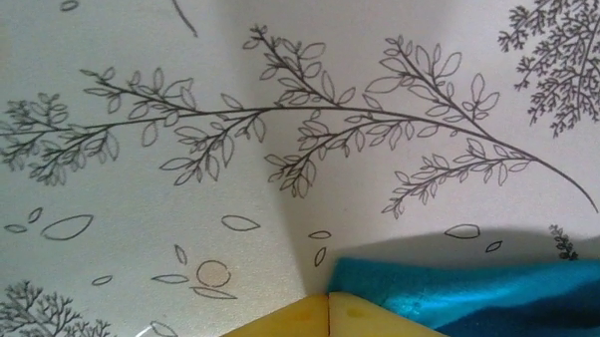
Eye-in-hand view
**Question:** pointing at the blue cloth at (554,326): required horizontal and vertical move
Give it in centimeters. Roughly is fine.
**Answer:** Right 6 cm / down 1 cm.

